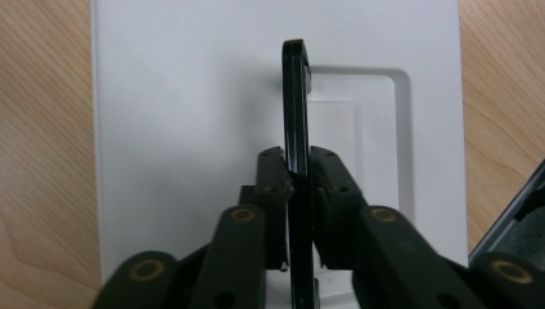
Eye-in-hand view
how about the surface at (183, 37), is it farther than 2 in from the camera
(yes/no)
Yes

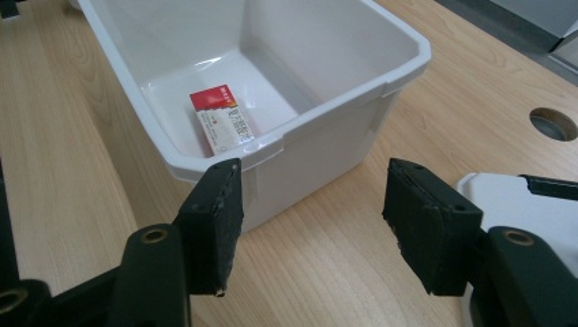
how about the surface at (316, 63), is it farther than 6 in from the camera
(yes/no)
Yes

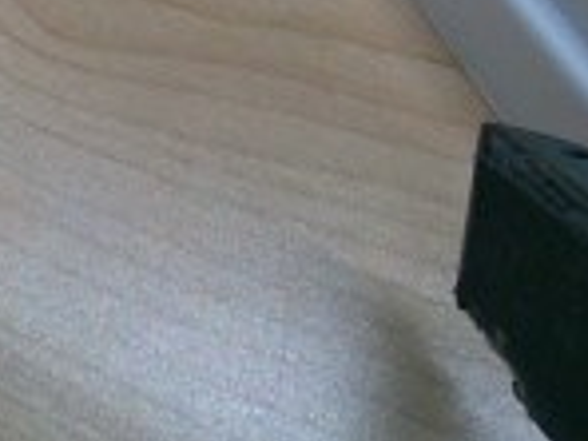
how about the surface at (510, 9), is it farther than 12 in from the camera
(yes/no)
No

